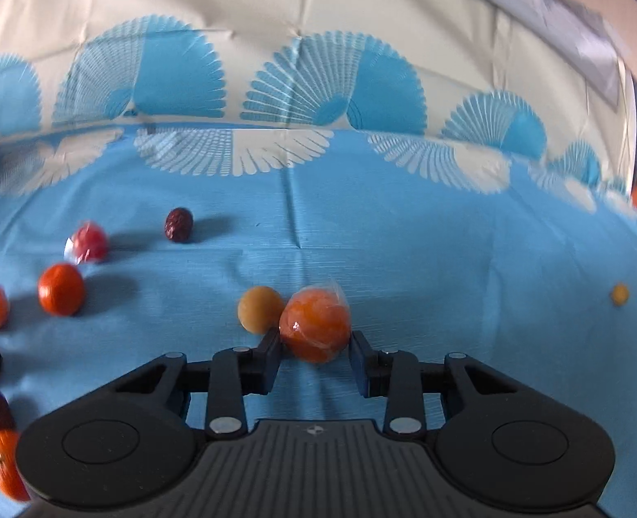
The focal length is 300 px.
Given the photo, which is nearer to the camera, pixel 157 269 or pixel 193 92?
pixel 157 269

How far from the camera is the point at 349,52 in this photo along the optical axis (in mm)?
350

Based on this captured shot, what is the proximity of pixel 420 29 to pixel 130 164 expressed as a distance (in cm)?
43.3

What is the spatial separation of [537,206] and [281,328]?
404mm

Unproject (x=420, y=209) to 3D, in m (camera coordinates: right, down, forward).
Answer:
(0.099, -0.048, 0.284)

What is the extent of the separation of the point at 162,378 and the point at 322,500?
0.058 m

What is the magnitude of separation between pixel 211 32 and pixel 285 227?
0.301m

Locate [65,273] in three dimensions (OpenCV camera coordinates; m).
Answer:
(-0.162, 0.008, 0.146)

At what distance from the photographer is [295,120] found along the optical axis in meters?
0.391

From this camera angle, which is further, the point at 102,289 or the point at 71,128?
the point at 71,128

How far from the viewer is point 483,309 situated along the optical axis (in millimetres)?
198

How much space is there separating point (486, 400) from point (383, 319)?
0.124 metres

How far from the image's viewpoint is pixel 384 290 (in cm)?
20.2

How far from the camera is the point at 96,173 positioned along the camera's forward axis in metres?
0.274

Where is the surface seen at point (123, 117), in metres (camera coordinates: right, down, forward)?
(-0.269, -0.197, 0.329)

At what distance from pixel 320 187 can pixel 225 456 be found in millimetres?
263

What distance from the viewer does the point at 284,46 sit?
331 mm

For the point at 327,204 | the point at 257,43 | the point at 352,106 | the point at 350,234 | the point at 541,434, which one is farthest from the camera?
the point at 352,106

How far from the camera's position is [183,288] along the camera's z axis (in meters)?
0.181

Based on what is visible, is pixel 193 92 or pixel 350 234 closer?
pixel 350 234

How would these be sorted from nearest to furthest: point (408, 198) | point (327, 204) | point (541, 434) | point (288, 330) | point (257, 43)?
1. point (541, 434)
2. point (288, 330)
3. point (327, 204)
4. point (408, 198)
5. point (257, 43)

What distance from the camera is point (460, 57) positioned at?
0.366 metres

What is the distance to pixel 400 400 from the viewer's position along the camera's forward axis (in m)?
0.067
